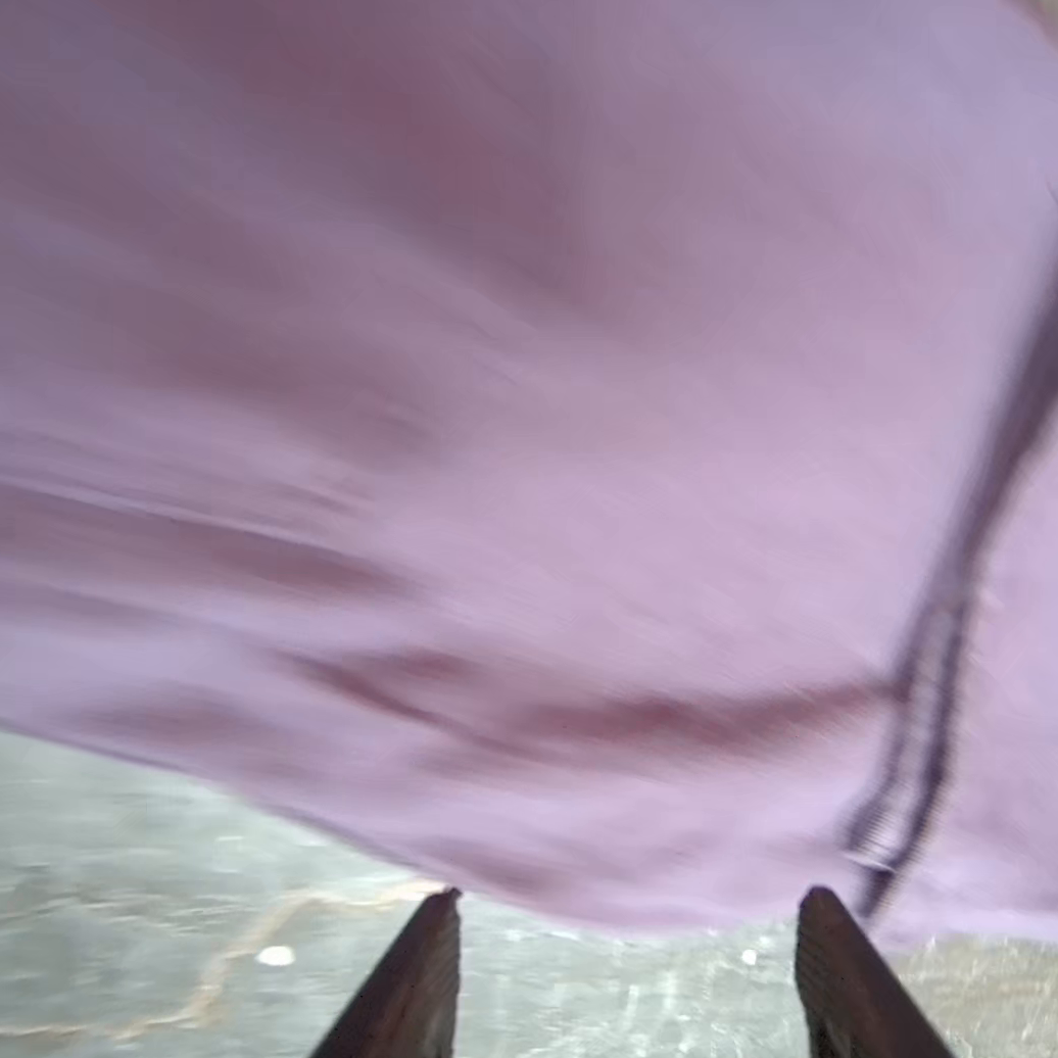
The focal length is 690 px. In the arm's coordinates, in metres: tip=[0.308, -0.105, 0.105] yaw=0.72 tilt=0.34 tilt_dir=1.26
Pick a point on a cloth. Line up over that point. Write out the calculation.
Cloth: at (505, 353)
Going straight down, the gripper lands at: (517, 643)
Offset right in the image ≈ 0.001 m
Offset up in the image ≈ 0.067 m
Image right, in the arm's axes = (cos(yaw), sin(yaw)) = (cos(0.72), sin(0.72)) = (0.752, 0.659)
Image up, in the arm's axes = (-sin(yaw), cos(yaw)) = (-0.659, 0.752)
Move = offset right * image right + offset up * image up = 0.001 * (0.752, 0.659) + 0.067 * (-0.659, 0.752) = (-0.043, 0.051) m
New position = tip + move = (0.308, -0.105) + (-0.043, 0.051) = (0.265, -0.054) m
Distance to move = sqrt((-0.043)^2 + 0.051^2) = 0.067 m
Lined up before the move (within 0.02 m)? 0.067 >= 0.02, so no
